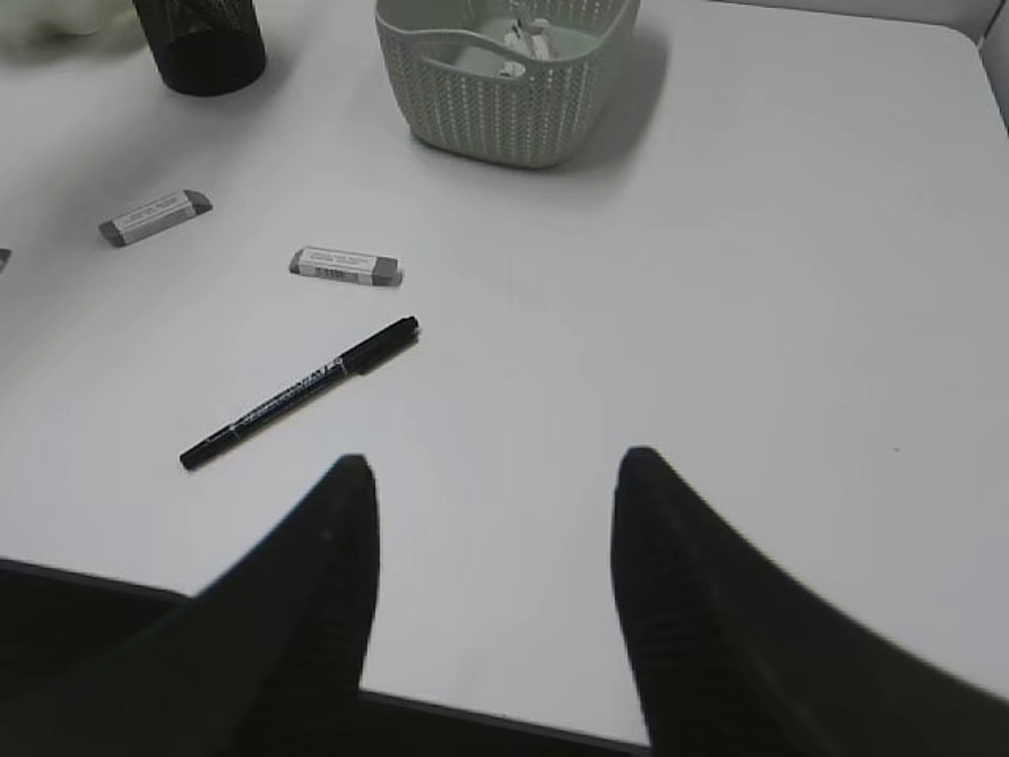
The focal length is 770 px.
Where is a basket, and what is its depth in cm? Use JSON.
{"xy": [505, 93], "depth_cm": 45.9}
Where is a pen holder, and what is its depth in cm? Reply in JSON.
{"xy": [199, 41], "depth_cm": 53.2}
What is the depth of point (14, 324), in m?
0.427
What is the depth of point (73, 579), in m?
0.342
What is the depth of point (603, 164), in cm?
51.7
